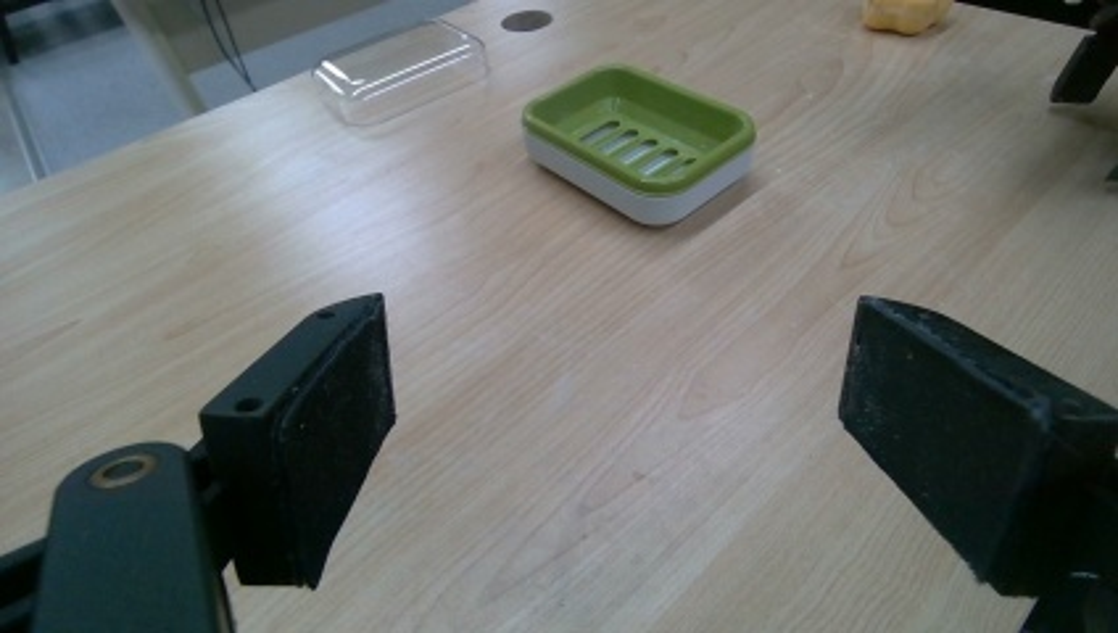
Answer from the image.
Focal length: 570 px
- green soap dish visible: Y
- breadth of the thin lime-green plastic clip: Not in this picture
